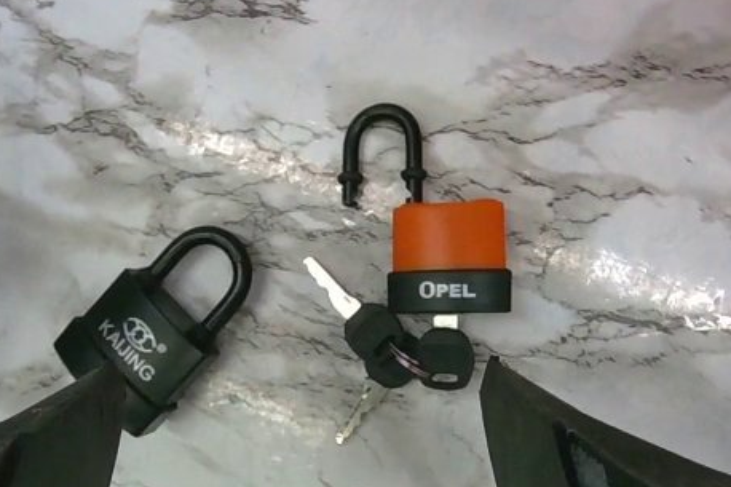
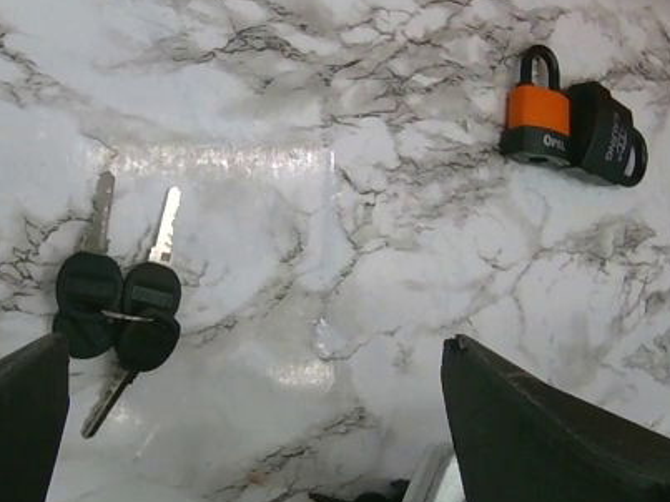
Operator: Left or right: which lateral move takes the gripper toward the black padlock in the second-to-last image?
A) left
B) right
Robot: A
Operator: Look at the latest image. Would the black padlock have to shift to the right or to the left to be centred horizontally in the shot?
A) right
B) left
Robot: B
